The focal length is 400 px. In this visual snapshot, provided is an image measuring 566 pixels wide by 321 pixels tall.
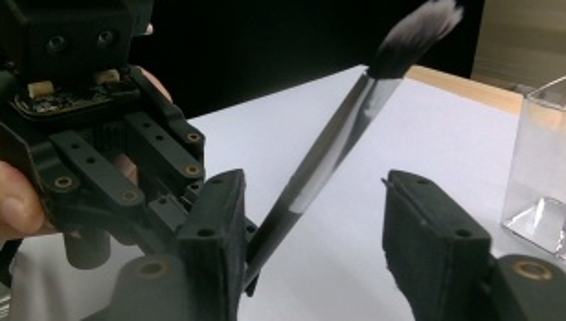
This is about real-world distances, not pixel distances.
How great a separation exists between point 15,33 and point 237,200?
0.10 meters

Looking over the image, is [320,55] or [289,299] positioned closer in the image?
[289,299]

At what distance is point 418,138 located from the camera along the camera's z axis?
415 millimetres

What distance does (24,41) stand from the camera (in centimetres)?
13.4

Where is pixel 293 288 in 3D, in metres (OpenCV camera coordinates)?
(0.007, 0.086, 0.263)

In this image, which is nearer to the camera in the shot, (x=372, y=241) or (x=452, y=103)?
(x=372, y=241)

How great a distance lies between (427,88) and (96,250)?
44.6cm

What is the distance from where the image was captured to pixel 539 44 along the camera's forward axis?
1.40 meters

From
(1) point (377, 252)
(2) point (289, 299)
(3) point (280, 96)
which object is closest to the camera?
(2) point (289, 299)

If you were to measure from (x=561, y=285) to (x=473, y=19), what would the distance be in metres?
1.38

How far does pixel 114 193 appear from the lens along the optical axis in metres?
0.13

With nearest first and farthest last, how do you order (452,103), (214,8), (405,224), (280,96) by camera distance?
1. (405,224)
2. (452,103)
3. (280,96)
4. (214,8)

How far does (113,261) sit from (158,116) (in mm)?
185

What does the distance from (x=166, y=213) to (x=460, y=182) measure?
0.28 meters

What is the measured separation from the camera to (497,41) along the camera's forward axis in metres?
1.52

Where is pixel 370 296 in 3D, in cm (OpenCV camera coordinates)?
(5.5, 8.6, 25.0)

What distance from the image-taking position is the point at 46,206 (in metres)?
0.13

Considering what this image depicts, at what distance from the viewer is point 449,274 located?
0.230 ft

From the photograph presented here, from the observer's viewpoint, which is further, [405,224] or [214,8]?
[214,8]

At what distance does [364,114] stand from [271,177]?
313mm

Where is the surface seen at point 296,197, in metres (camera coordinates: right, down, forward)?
(0.003, 0.009, 0.092)

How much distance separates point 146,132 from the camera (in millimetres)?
162

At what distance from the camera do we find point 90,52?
0.15 m
